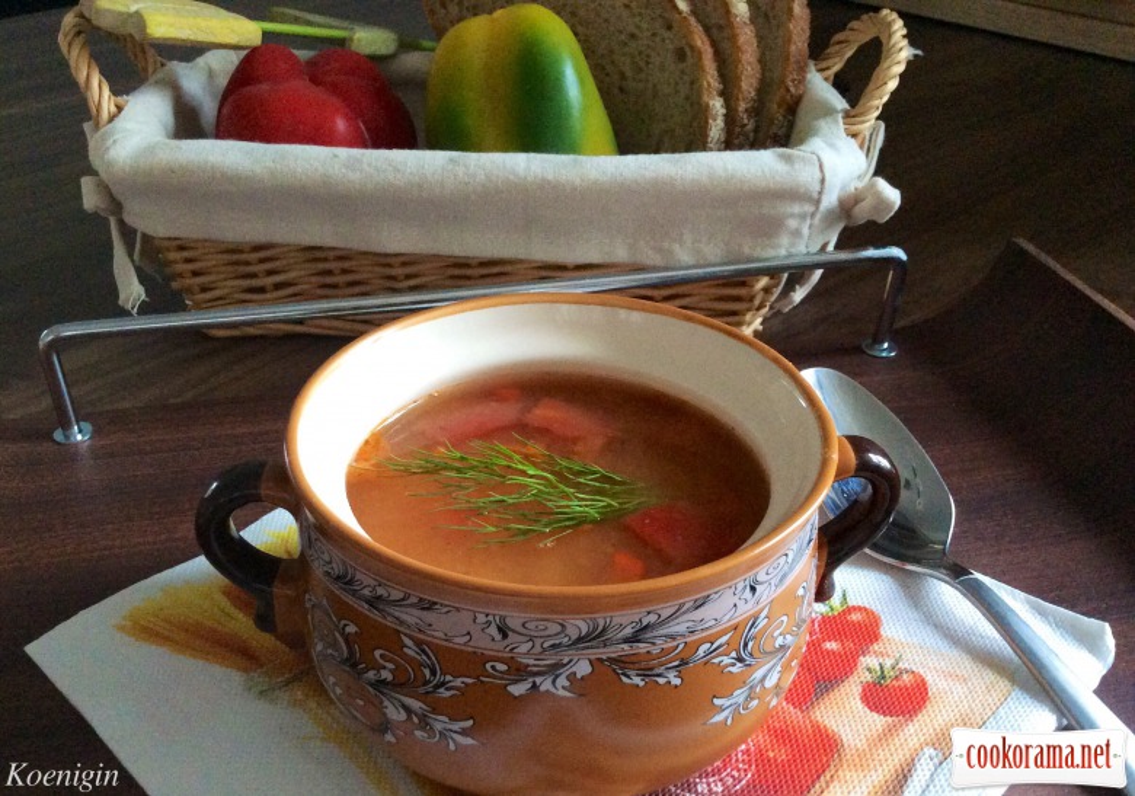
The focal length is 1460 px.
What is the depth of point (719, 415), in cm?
35.7
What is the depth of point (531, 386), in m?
0.372
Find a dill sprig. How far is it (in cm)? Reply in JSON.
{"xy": [524, 489], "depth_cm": 33.3}
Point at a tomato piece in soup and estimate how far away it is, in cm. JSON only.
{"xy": [680, 534], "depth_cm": 32.4}
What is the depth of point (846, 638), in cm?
37.4
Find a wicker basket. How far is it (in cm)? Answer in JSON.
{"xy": [402, 275], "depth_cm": 53.9}
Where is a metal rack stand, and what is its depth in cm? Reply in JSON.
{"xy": [453, 294], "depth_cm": 48.6}
